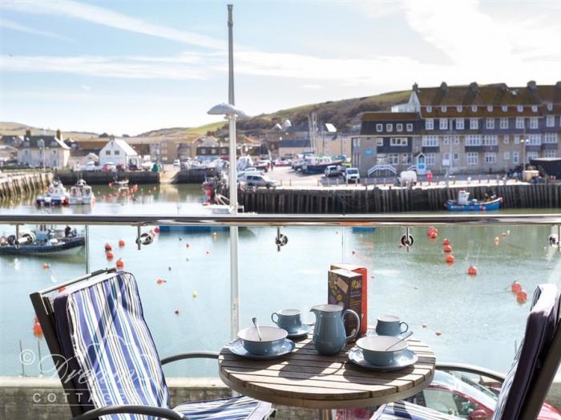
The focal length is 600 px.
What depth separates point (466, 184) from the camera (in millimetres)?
44250

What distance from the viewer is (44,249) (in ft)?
20.9

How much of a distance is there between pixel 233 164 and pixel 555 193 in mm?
43412

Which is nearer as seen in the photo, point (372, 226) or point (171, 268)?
point (372, 226)

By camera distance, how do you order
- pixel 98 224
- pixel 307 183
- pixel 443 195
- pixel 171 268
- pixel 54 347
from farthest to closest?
pixel 307 183, pixel 443 195, pixel 171 268, pixel 98 224, pixel 54 347

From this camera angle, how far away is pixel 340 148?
7531 cm

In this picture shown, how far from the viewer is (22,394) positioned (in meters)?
2.70

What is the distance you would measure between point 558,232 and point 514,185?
43232 millimetres

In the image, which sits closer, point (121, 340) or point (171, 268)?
point (121, 340)

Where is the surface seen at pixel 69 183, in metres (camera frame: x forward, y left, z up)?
(67.06, 23.60, 3.00)

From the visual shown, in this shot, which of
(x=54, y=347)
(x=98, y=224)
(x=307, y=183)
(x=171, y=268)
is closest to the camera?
(x=54, y=347)

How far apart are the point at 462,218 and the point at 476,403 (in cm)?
71

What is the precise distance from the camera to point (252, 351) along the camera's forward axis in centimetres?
173

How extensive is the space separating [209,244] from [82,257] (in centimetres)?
870

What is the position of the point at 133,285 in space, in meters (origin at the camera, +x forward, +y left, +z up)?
(2.02, 0.49, -0.25)

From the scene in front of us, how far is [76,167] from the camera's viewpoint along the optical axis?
71750mm

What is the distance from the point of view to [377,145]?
2269 inches

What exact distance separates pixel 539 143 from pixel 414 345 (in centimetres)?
6533

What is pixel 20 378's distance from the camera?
2768 mm

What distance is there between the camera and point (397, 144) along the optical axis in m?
57.6

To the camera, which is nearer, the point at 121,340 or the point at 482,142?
the point at 121,340

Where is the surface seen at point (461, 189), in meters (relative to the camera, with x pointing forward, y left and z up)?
(41.91, -12.62, 1.43)

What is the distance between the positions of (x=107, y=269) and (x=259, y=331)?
60 cm
